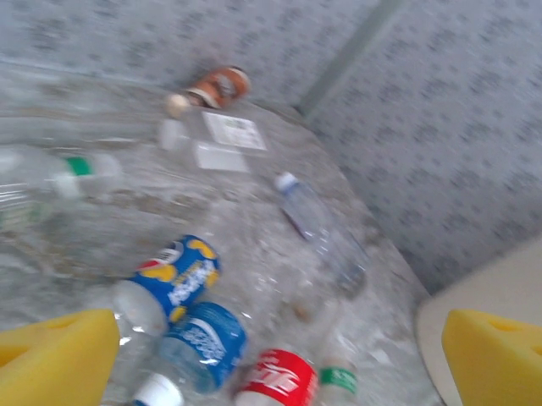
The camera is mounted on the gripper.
Question: How far does the hand have to reach forward to get level with the Pocari bottle at column 200, row 353? No need to be exact.
Answer: roughly 11 cm

Question: What planar move lines the claw up with the Pocari bottle at column 200, row 353, no forward motion? No need to be exact.
Answer: left by 6 cm, down by 14 cm

